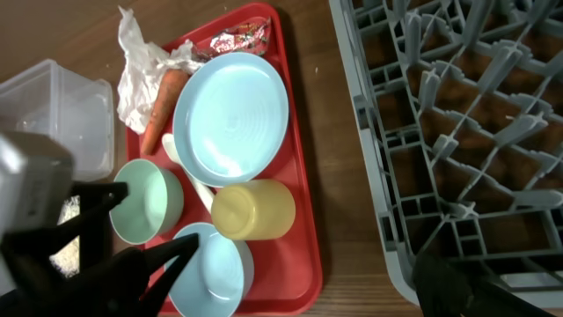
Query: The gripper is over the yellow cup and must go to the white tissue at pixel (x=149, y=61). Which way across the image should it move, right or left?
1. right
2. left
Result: 2. left
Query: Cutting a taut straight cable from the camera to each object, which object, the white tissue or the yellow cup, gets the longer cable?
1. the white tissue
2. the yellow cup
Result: 1. the white tissue
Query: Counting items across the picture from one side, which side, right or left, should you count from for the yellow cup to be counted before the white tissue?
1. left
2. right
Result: 2. right
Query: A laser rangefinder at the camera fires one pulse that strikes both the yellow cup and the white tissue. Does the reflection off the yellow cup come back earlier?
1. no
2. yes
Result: 2. yes
